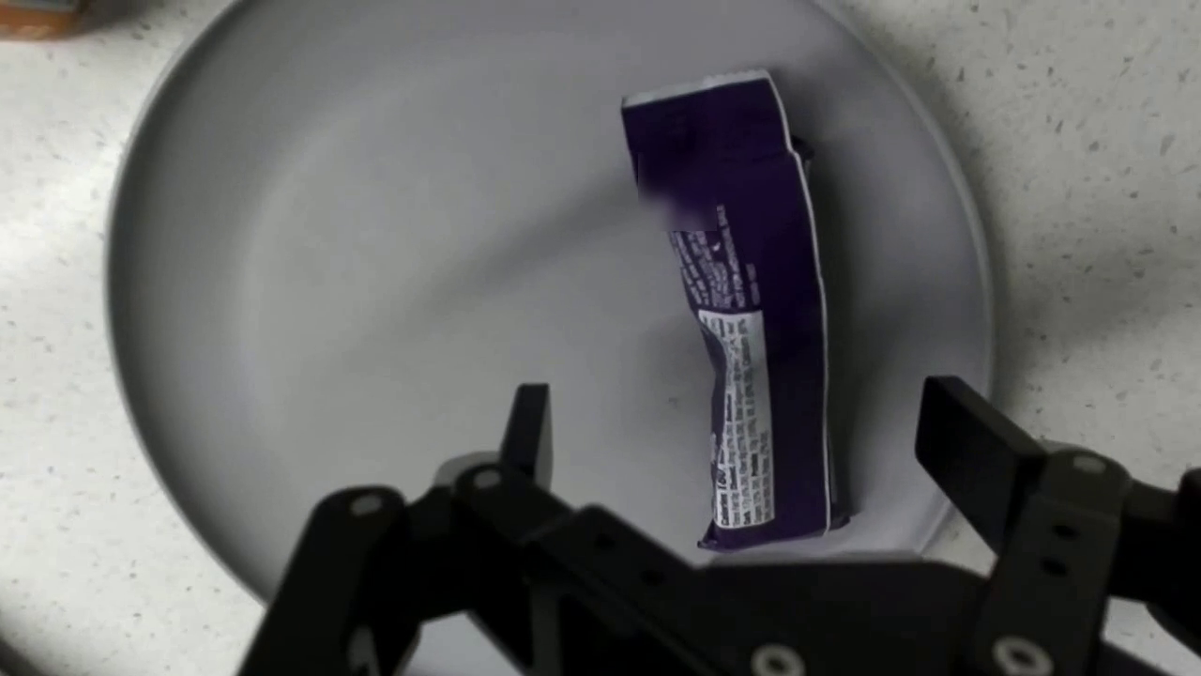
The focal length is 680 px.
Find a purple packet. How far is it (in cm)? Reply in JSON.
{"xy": [719, 162], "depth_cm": 16.7}
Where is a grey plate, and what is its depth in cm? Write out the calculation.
Pixel: (389, 254)
Endpoints: (110, 308), (984, 247)
Apparent size = √((984 − 110)² + (308 − 247)²) = 876 px
Actual size ≈ 25.4 cm
Distance = focal length × actual size / apparent size = 680 × 25.4 / 876 = 19.7 cm
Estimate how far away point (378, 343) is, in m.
0.221
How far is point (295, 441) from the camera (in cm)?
23.6
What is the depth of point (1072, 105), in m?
0.184
